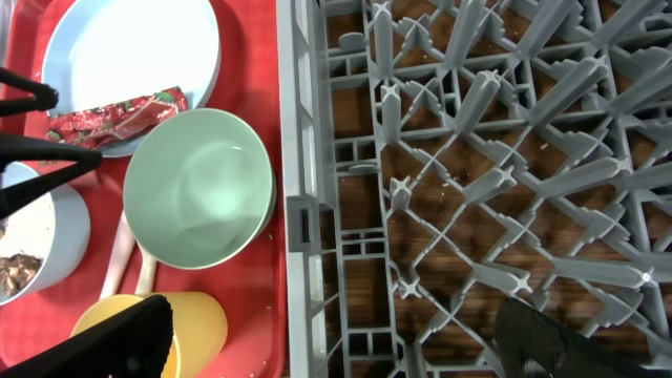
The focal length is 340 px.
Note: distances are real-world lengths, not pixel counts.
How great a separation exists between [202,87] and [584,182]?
289 millimetres

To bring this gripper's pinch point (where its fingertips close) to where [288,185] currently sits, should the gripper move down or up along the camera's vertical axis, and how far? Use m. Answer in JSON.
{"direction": "up", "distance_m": 0.036}

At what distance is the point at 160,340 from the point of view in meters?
0.089

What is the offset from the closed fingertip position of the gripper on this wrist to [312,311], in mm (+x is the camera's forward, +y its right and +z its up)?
(85, -11, -30)

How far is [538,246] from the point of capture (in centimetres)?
23.8

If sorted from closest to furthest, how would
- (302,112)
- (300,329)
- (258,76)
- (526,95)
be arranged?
(300,329) → (302,112) → (526,95) → (258,76)

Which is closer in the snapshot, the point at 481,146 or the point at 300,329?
the point at 300,329

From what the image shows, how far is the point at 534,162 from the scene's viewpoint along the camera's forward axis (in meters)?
0.252

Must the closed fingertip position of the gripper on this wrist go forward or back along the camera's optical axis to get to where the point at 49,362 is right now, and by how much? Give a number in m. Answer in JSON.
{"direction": "back", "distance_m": 0.037}

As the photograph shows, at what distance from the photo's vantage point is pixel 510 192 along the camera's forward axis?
25.3cm

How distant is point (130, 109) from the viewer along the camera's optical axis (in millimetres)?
300

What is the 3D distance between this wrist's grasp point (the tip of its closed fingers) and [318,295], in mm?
112

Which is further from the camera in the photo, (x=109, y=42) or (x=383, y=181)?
(x=109, y=42)

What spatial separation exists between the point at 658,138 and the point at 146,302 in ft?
1.010

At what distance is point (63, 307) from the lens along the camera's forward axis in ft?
1.003

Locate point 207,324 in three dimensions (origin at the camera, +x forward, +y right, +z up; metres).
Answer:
(0.246, -0.091, -0.099)

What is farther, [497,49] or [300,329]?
[497,49]

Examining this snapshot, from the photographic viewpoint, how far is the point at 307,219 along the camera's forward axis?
194 millimetres

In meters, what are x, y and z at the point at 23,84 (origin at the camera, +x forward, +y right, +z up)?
(0.253, -0.231, 0.077)

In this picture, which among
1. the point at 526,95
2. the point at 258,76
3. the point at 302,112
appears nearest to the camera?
the point at 302,112

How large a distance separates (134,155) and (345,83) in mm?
173

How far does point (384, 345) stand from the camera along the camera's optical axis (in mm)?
247

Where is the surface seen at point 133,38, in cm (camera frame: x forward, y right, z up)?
(33.4, -19.7, 14.8)

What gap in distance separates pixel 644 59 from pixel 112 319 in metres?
0.324

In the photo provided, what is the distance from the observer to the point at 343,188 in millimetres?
272

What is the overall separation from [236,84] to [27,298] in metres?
0.278

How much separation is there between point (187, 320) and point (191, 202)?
101 mm
